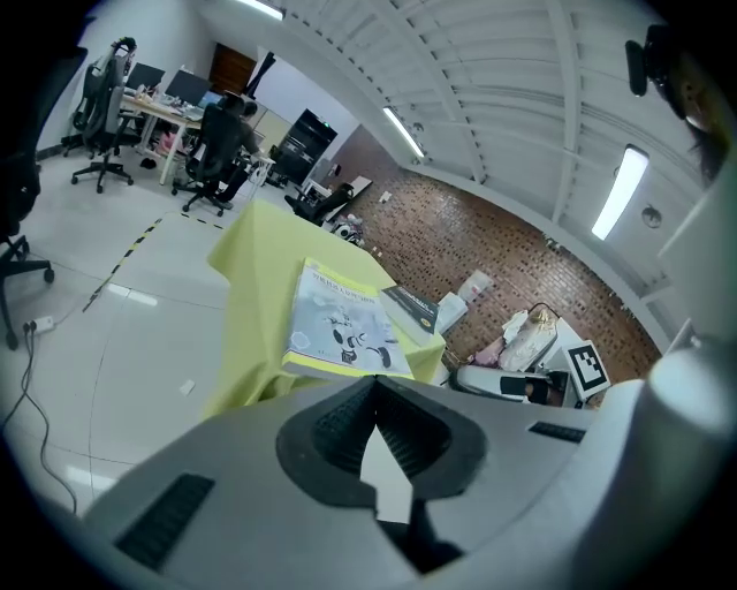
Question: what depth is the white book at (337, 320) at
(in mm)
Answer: 267 millimetres.

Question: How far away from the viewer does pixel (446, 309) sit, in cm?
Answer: 227.0 centimetres.

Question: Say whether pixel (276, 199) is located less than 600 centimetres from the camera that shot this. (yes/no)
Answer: Yes.

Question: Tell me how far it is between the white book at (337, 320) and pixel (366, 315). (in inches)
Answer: 3.2 inches.

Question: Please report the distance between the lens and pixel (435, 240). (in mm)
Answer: 2979 millimetres.

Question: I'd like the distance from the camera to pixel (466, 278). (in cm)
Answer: 249.8 centimetres.

